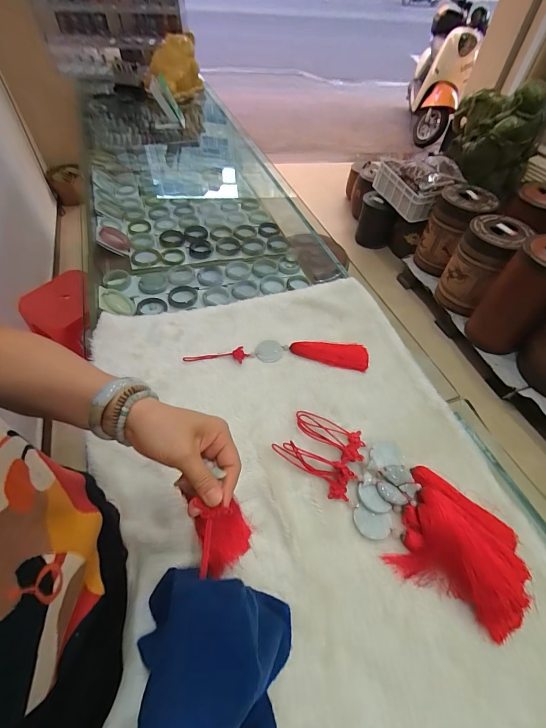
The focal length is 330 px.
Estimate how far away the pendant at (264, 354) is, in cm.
59.1
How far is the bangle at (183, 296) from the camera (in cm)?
81.6
